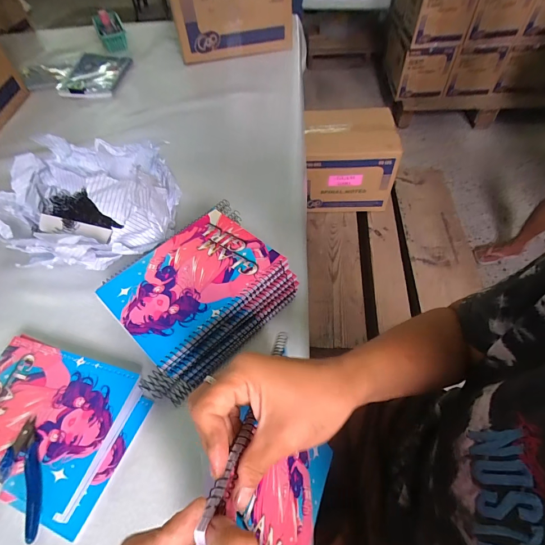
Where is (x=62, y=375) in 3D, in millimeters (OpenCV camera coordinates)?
(-260, 129, 381)

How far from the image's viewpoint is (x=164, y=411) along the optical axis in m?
0.371

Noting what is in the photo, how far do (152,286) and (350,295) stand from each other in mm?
941

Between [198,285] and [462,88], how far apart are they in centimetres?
225.4

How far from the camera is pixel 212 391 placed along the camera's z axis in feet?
0.621

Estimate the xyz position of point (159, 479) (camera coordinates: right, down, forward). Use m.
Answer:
(-0.122, 0.226, 0.327)

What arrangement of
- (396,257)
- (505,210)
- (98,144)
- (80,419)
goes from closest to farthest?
(80,419) → (98,144) → (396,257) → (505,210)

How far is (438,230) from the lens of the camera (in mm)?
1363

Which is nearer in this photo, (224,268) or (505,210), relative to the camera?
(224,268)

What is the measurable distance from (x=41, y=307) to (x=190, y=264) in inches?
10.54

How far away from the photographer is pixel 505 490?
0.214 m

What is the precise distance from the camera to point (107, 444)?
0.332m

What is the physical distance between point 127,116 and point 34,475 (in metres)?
0.919

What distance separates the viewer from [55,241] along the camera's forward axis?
0.449m

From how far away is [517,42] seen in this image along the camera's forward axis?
1776 millimetres

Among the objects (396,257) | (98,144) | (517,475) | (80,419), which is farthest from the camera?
(396,257)

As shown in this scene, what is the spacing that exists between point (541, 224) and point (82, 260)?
5.245ft

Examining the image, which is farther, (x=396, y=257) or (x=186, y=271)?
(x=396, y=257)

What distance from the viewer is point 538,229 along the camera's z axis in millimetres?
1311

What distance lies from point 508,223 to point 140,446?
1848 mm

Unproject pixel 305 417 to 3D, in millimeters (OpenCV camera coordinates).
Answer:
(20, 91, 190)

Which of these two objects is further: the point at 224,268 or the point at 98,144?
the point at 98,144

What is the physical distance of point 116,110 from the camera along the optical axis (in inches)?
36.91
